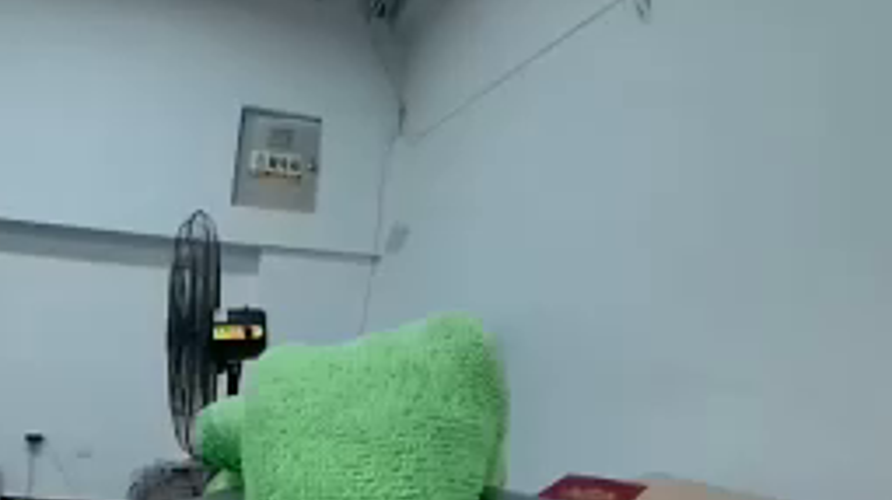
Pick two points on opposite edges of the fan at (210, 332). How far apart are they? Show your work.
Physical size ≈ 31.3 cm
Opposite edges: (169, 332), (267, 332)
Size in pixels = 267 - 169 = 98 px
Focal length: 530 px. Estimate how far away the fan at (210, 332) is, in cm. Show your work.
Distance = focal length · physical size / size in pixels = 530 · 31.3 / 98 = 169.3 cm
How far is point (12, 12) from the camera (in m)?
2.46
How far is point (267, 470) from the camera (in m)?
0.08
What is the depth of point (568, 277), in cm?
167.7
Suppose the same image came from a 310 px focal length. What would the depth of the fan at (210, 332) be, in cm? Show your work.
Distance = focal length · physical size / size in pixels = 310 · 31.3 / 98 = 99.0 cm
